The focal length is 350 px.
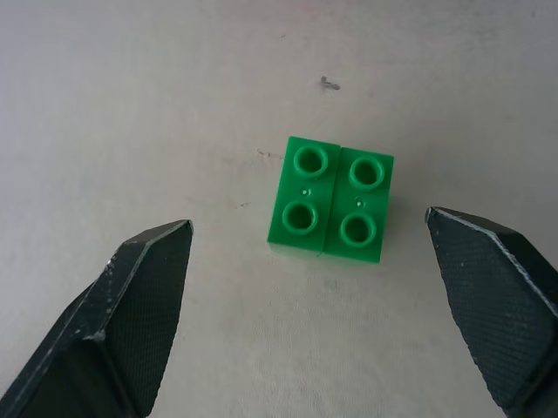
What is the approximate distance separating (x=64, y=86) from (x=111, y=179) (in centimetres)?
4.6

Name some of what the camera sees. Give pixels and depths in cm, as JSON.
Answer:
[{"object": "cube", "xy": [331, 203], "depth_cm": 10.3}]

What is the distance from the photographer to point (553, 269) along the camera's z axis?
0.065m

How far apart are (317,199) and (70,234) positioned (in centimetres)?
9.2

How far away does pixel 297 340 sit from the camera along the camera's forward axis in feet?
0.384

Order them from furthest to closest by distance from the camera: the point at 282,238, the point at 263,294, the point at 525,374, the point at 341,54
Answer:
1. the point at 341,54
2. the point at 263,294
3. the point at 282,238
4. the point at 525,374

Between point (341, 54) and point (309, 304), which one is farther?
point (341, 54)

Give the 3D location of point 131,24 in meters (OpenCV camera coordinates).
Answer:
(-0.062, -0.079, 0.143)

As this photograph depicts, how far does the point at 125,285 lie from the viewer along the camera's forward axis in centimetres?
6.4

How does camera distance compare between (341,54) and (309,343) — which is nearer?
(309,343)

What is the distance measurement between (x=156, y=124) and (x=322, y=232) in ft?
0.264

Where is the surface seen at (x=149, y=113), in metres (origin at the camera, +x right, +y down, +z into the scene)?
(-0.051, -0.038, 0.135)

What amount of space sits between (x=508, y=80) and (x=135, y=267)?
0.152 metres

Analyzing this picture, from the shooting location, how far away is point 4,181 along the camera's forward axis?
0.425ft

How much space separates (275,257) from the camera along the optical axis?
0.123 m

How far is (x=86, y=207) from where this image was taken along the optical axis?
127 millimetres

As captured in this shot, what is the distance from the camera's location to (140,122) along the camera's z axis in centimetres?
13.4

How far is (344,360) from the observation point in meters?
0.115
